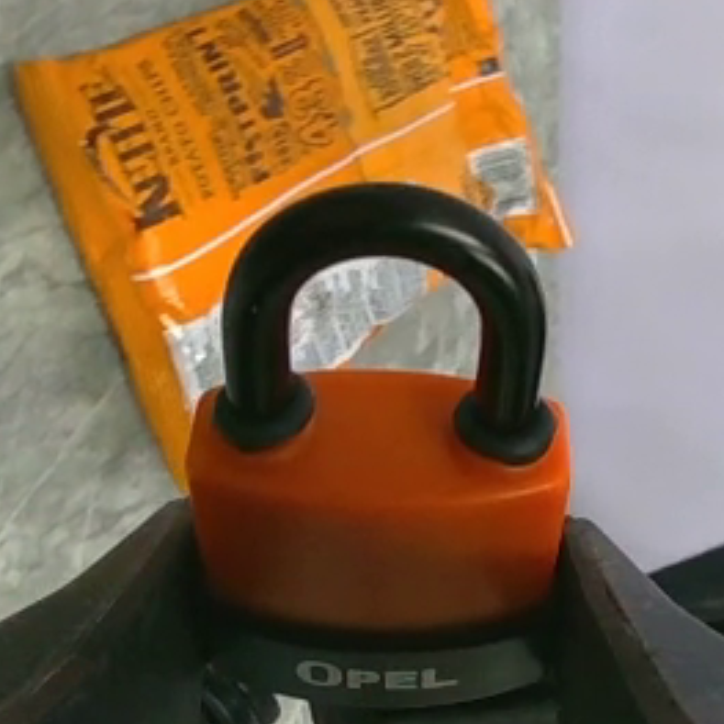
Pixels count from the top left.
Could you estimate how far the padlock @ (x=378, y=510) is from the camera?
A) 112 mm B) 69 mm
A
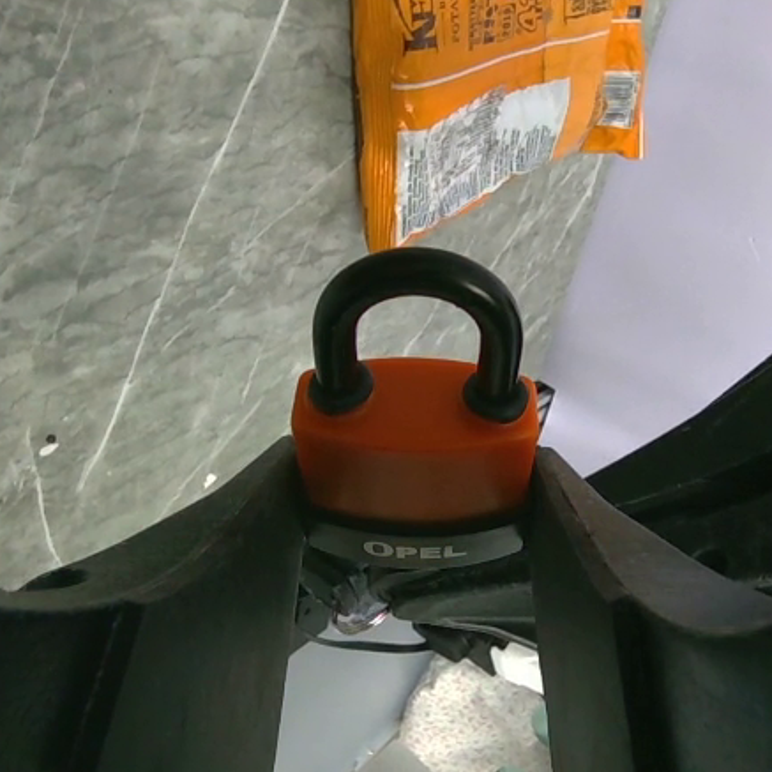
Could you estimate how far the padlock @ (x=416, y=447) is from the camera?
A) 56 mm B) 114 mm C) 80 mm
B
